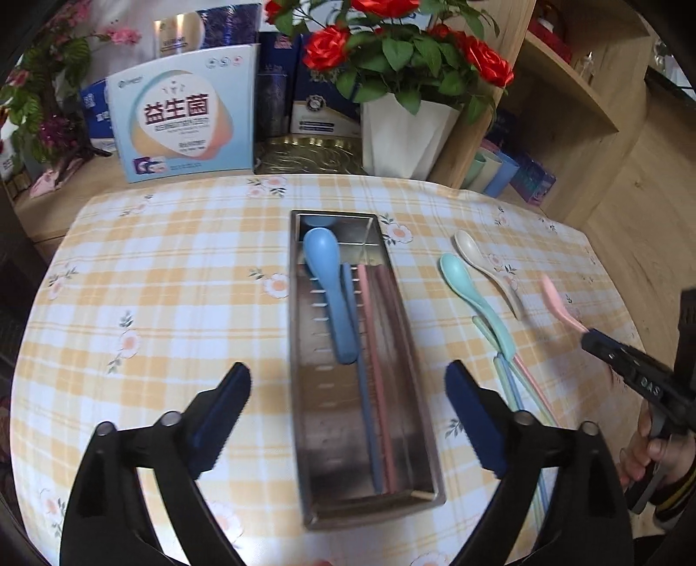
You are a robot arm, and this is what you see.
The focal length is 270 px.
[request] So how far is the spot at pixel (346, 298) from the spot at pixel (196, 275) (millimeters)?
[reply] 162 millimeters
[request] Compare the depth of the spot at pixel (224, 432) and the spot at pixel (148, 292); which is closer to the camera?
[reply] The spot at pixel (224, 432)
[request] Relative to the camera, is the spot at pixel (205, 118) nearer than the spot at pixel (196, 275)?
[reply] No
